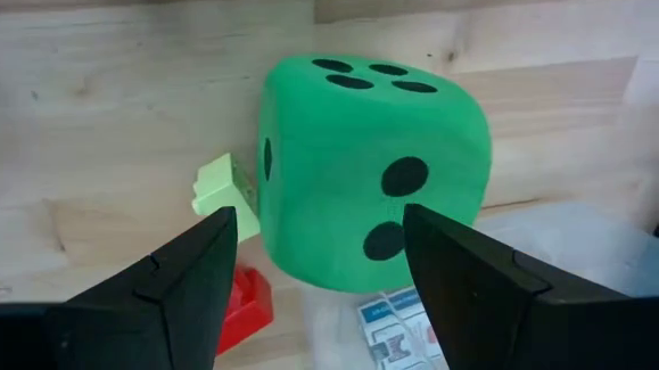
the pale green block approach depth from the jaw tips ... 2 inches
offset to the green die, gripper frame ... 1 inch to the right, 1 inch up, 1 inch forward
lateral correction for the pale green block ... left
